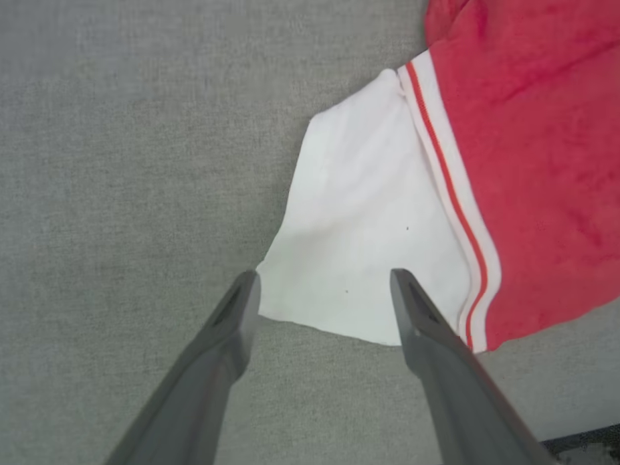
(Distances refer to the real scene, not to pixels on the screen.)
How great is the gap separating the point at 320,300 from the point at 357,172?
0.069 m

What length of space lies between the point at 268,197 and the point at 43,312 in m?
0.127

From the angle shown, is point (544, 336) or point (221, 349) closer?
point (221, 349)

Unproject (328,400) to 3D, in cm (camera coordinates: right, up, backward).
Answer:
(1.0, -9.0, -17.7)

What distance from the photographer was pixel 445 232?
169mm

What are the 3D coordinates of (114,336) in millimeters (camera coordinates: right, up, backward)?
(-99, -53, -171)

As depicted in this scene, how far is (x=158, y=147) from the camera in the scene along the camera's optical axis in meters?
0.173

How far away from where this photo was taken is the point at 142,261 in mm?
171

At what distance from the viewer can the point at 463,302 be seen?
0.566 feet

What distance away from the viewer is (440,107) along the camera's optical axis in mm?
158

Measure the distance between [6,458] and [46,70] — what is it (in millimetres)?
208

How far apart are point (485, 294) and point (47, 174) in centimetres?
23.6

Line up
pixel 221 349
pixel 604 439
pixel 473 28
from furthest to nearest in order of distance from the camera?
pixel 604 439 → pixel 473 28 → pixel 221 349

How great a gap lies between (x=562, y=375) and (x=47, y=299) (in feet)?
0.939

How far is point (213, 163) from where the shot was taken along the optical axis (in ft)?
0.567

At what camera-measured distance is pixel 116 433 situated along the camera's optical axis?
17.4 cm

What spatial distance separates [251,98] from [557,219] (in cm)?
17.3

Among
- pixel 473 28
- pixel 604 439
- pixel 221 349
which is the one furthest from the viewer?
pixel 604 439

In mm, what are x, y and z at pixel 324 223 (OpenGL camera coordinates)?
(7, 4, -169)

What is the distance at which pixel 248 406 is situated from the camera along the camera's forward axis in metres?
0.175

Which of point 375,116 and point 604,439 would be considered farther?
point 604,439

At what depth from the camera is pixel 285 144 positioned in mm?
174

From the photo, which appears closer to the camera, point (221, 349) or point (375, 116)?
point (221, 349)
